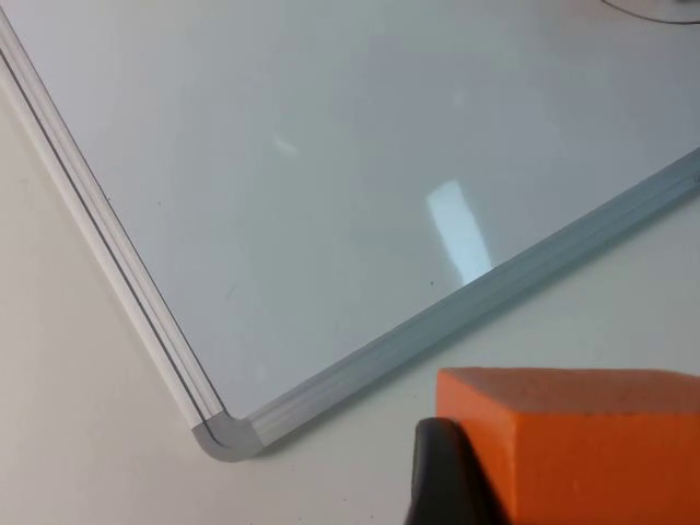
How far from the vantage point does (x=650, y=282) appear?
36.1cm

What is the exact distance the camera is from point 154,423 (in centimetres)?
31.4

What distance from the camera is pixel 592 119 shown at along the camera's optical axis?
37.2 cm

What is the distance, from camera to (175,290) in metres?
0.32

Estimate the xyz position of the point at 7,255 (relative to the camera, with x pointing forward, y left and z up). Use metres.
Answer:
(0.321, 0.164, 0.009)

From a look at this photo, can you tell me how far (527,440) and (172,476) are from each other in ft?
0.83

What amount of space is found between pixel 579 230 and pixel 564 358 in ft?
0.23

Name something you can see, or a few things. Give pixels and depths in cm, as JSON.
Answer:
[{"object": "white table", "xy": [66, 439], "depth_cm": 30.8}, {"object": "orange cube", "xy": [580, 439], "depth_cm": 9.0}]

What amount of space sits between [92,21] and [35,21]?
0.091 ft

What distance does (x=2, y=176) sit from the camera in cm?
32.7

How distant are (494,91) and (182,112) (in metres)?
0.17

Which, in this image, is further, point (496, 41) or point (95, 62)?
point (496, 41)

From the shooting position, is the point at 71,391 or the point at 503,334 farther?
the point at 503,334

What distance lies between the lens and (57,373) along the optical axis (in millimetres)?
313

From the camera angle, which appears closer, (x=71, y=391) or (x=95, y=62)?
(x=71, y=391)

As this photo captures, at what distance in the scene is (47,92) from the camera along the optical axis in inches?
13.22

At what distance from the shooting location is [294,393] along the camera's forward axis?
0.32 metres

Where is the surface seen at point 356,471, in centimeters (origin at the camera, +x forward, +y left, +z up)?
(32.2, -0.1, -9.4)
